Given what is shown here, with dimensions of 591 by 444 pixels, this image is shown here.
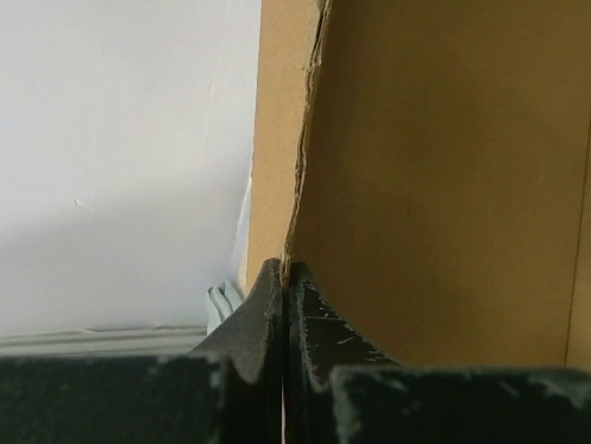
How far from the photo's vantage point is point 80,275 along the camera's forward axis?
730mm

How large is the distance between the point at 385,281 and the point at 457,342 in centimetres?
5.0

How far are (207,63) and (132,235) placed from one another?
0.29 metres

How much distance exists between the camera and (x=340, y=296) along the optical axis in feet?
0.58

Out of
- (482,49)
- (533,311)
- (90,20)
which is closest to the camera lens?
(482,49)

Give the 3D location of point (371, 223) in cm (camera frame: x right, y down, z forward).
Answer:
(3.0, 0.0, 18.2)

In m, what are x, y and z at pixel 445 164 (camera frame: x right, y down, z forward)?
(0.063, -0.024, 0.195)

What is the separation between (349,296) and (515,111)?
115mm

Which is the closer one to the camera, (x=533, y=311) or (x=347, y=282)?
(x=347, y=282)

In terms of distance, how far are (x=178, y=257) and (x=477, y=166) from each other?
64.4 centimetres

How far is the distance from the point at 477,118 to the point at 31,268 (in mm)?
697

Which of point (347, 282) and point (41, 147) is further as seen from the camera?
point (41, 147)

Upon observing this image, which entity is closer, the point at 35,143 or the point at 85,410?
the point at 85,410

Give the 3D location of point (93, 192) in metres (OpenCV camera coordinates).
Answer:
(-0.291, -0.043, 0.662)

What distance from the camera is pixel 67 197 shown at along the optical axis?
65.2 centimetres

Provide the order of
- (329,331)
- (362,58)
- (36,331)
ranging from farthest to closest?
(36,331), (362,58), (329,331)

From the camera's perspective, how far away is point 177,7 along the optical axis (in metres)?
0.57

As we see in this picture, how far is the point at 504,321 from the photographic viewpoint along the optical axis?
217 millimetres

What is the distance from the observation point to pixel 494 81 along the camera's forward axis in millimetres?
201

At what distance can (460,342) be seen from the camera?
0.21 metres

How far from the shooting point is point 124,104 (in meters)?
0.61

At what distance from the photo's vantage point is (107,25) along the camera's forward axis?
21.72 inches
